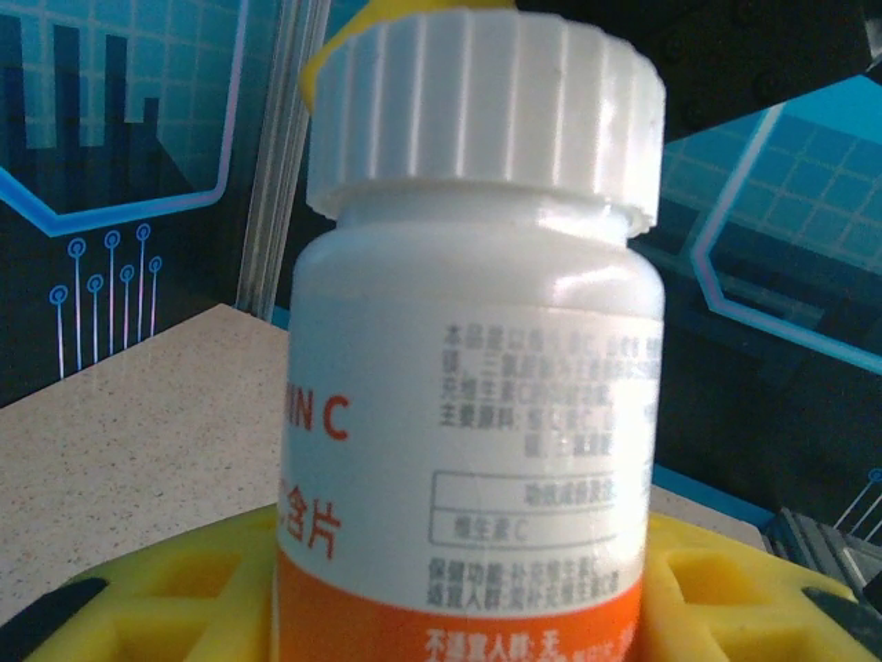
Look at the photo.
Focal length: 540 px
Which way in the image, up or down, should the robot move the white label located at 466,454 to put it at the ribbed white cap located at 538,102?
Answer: Up
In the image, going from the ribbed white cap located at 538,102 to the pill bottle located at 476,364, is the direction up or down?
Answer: Down
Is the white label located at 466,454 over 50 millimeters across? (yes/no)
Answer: No
